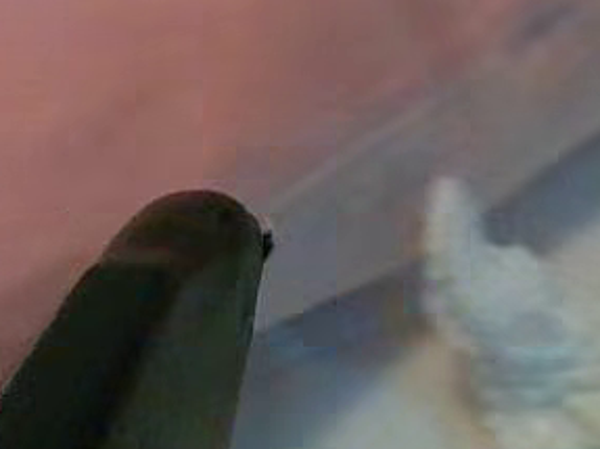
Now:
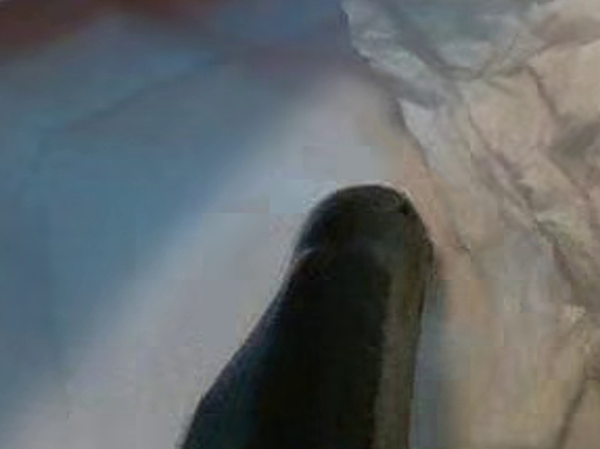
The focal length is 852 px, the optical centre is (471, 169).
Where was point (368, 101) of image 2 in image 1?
[423, 384]
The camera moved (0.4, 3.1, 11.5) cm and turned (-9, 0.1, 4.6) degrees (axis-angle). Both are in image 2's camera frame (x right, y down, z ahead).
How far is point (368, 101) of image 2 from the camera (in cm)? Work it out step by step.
Same point in image 1: (423, 384)
Lens distortion: small
Corrected for the turn = (423, 384) rotated by (9, -0.1, -4.6) degrees = (434, 249)
Shift in y = 249 - 101 = 148 px
Pixels from centre = 249 - 169 = 80 px
Depth = (focal length × move down - pixels from centre × move ahead) / shift = (852 × 3.1 - 80 × 11.5) / 148 = (2641.2 - 920) / 148 = 1721.2 / 148 = 11.6 cm
